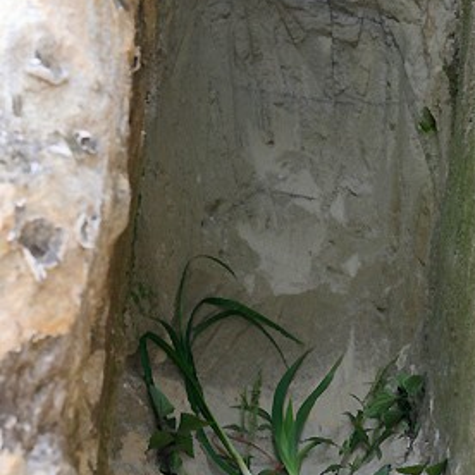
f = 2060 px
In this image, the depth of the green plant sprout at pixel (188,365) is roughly 301.4 centimeters.
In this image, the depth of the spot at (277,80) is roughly 338.4 centimeters.
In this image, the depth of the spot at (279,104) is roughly 338.7 centimeters.
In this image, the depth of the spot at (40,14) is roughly 225.8 centimeters.
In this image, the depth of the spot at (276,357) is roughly 327.1 centimeters.
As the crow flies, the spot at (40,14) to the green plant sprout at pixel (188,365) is 89.6 centimeters.
